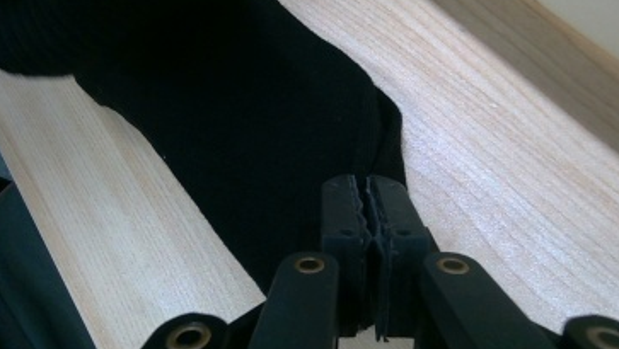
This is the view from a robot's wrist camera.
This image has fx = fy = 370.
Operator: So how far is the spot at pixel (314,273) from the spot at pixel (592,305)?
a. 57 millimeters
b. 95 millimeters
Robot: b.
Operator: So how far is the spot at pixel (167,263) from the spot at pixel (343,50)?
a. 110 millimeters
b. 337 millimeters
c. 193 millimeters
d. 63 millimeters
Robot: a.
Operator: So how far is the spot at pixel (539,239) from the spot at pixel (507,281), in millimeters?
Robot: 17 millimeters
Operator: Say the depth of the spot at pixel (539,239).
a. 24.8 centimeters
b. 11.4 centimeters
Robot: b.
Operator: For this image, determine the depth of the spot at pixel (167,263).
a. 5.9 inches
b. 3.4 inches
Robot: a.
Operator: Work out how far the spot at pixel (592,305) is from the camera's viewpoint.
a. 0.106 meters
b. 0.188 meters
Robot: a.
